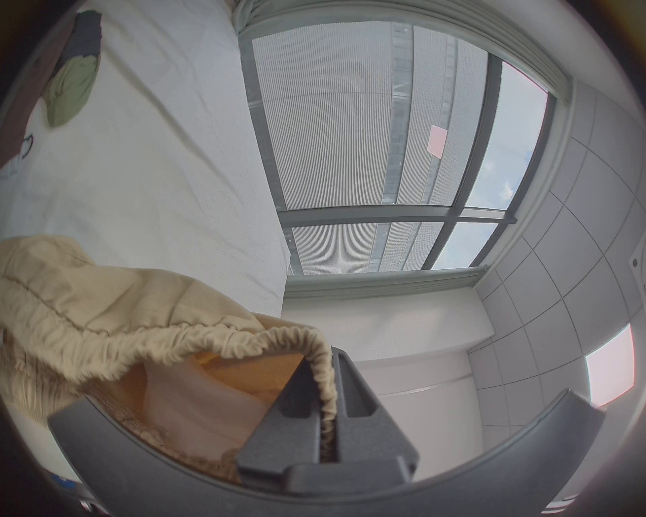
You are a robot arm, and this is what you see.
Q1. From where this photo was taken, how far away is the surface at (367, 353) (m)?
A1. ~1.752 m

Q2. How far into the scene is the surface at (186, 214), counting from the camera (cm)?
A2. ~40.4 cm

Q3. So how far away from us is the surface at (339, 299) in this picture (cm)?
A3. ~209.5 cm

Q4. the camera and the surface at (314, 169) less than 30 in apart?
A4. no

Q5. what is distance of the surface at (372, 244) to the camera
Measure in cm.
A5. ~165.0 cm

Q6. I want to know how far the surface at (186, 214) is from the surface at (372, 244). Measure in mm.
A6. ~1515 mm

